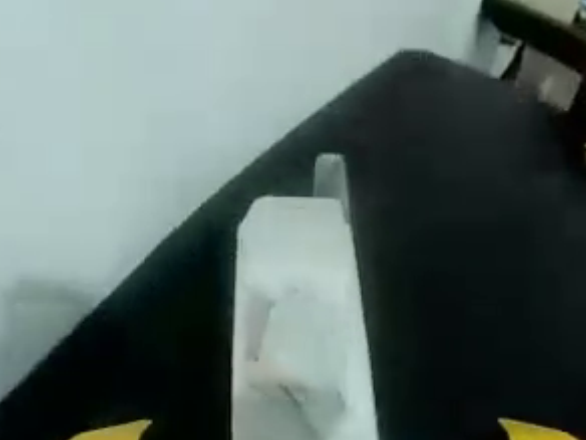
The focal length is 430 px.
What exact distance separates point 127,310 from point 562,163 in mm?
465

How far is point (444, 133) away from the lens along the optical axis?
1.415 ft

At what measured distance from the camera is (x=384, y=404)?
0.242 meters

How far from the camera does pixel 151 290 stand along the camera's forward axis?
0.291m

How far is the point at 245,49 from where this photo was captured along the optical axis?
0.330 meters

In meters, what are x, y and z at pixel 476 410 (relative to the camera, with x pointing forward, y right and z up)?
(0.237, 0.119, -0.123)

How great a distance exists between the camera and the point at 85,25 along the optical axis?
0.201m

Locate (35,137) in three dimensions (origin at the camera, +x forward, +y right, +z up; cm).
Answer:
(20.8, -14.8, 4.8)

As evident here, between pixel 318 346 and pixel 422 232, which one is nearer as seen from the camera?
pixel 318 346

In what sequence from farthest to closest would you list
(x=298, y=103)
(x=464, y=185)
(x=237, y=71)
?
(x=298, y=103) → (x=464, y=185) → (x=237, y=71)

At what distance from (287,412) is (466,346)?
15.4 centimetres

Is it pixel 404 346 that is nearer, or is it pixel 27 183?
pixel 27 183

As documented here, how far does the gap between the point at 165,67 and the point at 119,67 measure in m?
0.039

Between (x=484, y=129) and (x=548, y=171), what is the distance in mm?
89

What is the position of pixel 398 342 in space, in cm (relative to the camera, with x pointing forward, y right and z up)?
(27.1, 7.1, -8.2)

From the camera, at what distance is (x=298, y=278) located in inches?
8.77

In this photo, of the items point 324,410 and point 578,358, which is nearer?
point 324,410

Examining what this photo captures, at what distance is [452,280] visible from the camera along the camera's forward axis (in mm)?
306

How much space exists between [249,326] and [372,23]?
42.5 centimetres

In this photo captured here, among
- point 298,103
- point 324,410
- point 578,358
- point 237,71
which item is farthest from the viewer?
point 298,103

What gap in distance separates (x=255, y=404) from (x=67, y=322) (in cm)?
18.8

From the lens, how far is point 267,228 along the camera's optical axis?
243mm

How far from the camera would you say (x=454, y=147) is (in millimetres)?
416
